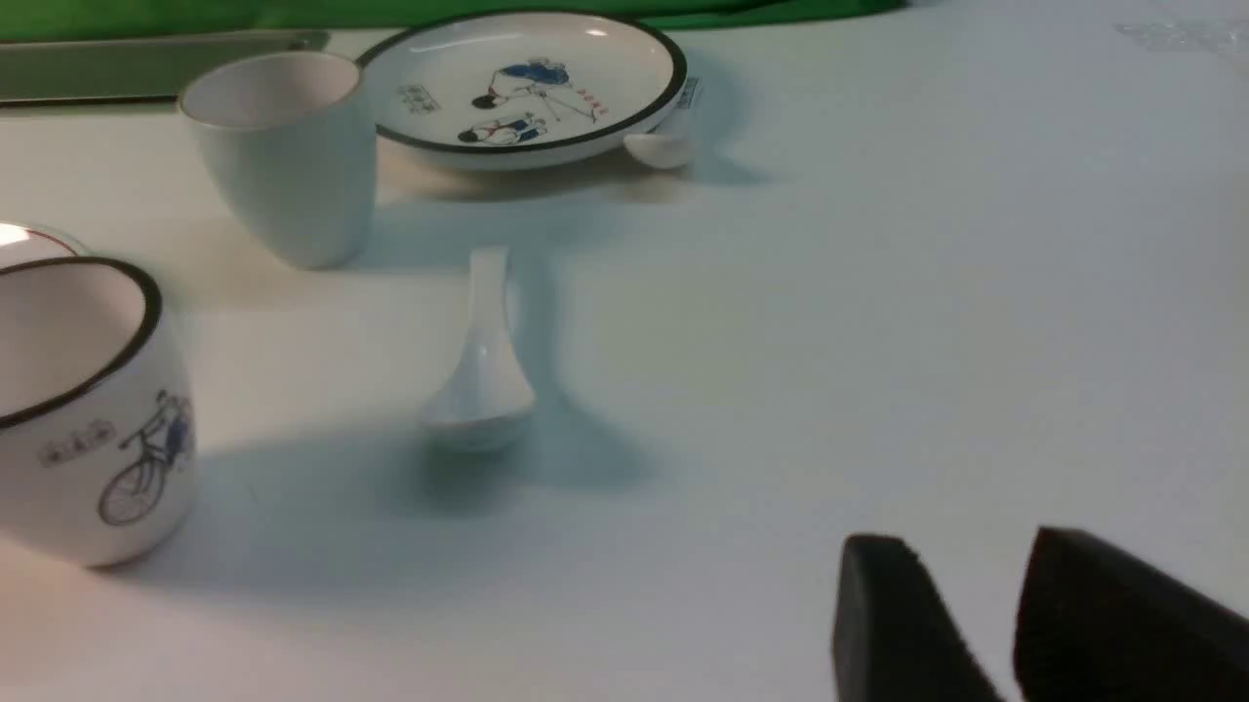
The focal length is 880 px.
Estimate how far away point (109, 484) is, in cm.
23.9
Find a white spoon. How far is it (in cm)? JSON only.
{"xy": [483, 361], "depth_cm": 34.3}
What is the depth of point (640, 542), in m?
0.28
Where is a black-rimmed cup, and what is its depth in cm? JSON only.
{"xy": [78, 409], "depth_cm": 22.0}
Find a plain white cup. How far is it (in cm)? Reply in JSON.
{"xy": [283, 156], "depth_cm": 34.5}
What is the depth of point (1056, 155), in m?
0.45
